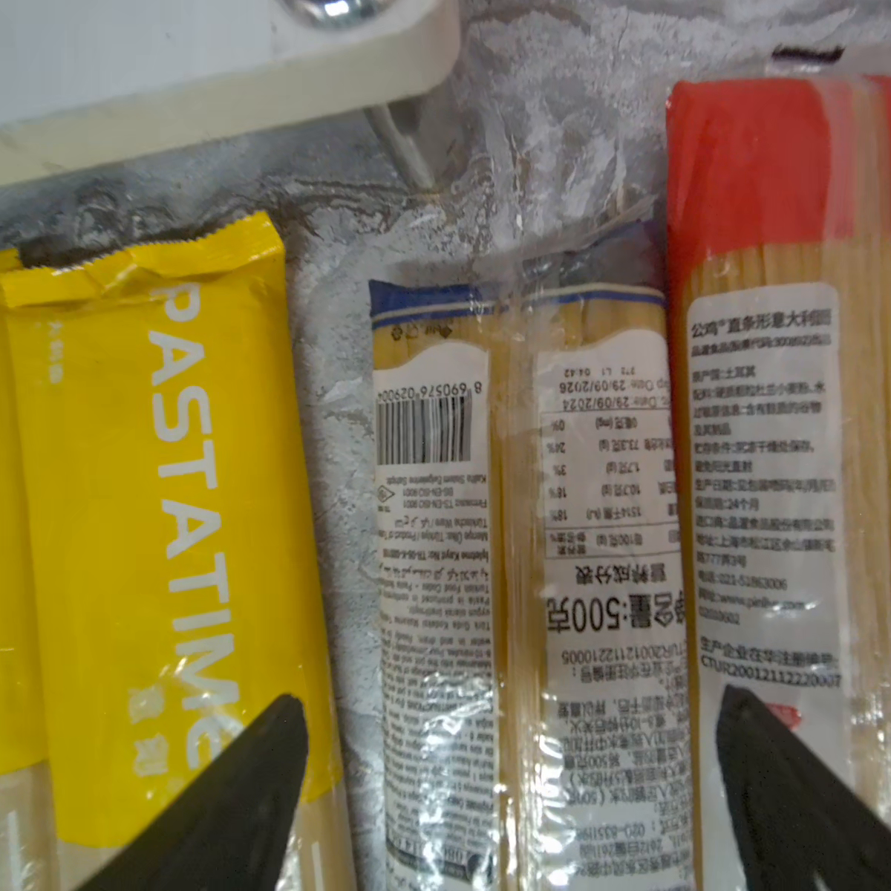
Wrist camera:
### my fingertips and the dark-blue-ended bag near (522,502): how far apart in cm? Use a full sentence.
Right now, the dark-blue-ended bag near (522,502) is 5.1 centimetres from the gripper tips.

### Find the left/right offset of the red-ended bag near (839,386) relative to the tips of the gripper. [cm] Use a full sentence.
The sideways correction needed to align the end effector with the red-ended bag near (839,386) is 8.0 centimetres right.

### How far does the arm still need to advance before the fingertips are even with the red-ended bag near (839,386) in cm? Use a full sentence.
Ignoring sideways offset, the red-ended bag near (839,386) is ahead of the fingertips along the approach axis by 5.4 centimetres.

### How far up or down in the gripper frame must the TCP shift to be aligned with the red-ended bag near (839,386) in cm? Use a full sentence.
The vertical component of the red-ended bag near (839,386)'s offset from the gripper axis, in the wrist image, is 4.4 centimetres up.

